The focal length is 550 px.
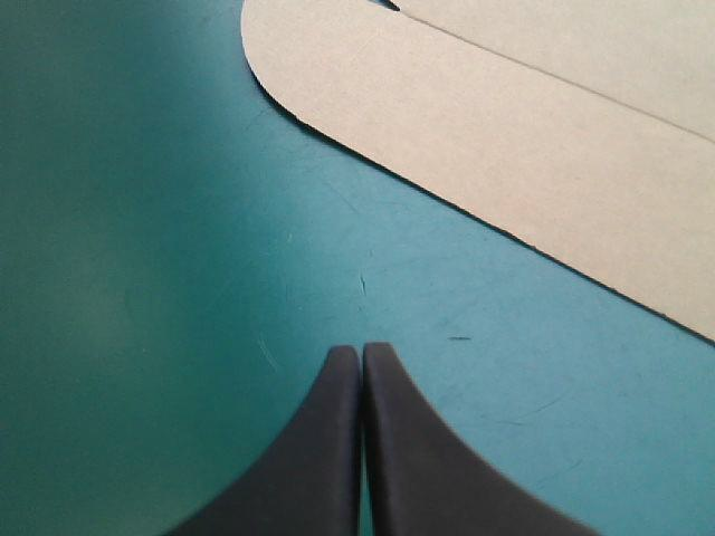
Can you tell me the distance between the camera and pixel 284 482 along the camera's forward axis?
0.227 feet

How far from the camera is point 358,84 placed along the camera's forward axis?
32.0 centimetres

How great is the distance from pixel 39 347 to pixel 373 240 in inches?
6.50

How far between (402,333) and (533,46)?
19.0cm

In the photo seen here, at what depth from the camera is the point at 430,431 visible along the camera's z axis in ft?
0.27

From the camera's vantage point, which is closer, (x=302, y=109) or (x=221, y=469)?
(x=221, y=469)

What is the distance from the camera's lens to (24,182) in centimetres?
30.7

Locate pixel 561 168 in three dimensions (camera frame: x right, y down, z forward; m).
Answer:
(0.106, -0.037, 0.284)

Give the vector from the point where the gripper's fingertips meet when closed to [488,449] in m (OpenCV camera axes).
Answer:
(0.054, 0.054, 0.107)

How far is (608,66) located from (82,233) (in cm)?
29.9

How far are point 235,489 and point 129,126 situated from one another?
0.29 meters

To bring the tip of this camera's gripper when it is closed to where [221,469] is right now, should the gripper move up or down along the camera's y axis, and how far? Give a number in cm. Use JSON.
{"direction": "down", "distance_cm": 6.3}

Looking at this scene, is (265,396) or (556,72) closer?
(265,396)

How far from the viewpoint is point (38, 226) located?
0.29 meters

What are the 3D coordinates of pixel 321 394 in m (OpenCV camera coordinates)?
(-0.005, 0.026, 0.094)

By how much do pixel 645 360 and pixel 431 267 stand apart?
99 mm

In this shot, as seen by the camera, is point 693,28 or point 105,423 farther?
point 693,28

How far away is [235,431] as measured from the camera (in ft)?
0.78

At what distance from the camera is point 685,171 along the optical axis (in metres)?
0.28

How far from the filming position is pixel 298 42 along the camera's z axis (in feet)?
1.11

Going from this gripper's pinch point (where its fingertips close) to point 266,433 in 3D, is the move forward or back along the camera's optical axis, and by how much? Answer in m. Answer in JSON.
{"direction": "forward", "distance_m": 0.115}

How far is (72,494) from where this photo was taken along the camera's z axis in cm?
23.0

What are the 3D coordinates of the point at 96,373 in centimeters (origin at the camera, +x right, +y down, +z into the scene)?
(-11.7, 6.1, 25.3)

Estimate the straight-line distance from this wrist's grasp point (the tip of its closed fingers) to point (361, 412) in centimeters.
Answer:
2.1

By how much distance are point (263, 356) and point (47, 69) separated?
0.780ft
